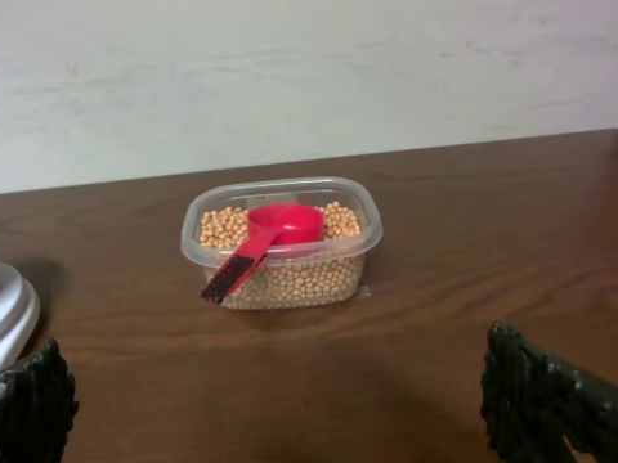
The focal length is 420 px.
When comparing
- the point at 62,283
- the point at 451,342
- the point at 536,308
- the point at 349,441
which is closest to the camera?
the point at 349,441

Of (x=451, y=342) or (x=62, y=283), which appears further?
(x=62, y=283)

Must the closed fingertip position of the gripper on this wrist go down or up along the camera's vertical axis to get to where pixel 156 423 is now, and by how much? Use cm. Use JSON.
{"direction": "down", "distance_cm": 9.2}

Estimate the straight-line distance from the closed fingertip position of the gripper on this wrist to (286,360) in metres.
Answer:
0.22

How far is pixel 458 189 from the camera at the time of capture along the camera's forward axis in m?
0.52

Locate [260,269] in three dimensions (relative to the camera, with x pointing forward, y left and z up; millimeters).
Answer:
(313, 37, -28)

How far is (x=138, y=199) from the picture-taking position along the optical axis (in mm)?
535

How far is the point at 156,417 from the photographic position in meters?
0.27

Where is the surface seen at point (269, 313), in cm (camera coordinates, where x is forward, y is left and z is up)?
(34.8, 3.4, -6.8)

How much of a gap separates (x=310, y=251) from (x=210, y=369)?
113mm

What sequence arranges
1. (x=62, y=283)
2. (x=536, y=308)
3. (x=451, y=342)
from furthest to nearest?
1. (x=62, y=283)
2. (x=536, y=308)
3. (x=451, y=342)

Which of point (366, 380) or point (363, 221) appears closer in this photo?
point (366, 380)

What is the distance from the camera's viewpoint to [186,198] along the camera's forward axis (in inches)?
20.98

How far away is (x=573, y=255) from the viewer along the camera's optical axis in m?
0.41

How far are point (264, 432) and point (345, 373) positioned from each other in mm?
70

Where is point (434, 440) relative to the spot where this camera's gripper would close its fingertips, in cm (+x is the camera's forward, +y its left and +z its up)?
(16.0, -8.3, -8.9)

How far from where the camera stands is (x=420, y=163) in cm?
59.1

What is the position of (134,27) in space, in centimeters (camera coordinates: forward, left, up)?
(49.3, 21.6, 25.3)

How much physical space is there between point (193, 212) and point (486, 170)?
396 millimetres

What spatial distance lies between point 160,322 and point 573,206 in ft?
1.46

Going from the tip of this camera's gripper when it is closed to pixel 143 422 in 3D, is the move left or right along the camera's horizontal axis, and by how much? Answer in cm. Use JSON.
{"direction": "left", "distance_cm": 9.9}

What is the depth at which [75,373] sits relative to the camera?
29.8 cm

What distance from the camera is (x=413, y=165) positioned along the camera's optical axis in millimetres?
588

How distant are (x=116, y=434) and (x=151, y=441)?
1.00 inches

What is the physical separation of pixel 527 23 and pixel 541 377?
623mm

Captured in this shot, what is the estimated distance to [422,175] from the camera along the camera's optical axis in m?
0.56

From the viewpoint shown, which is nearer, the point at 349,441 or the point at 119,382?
the point at 349,441
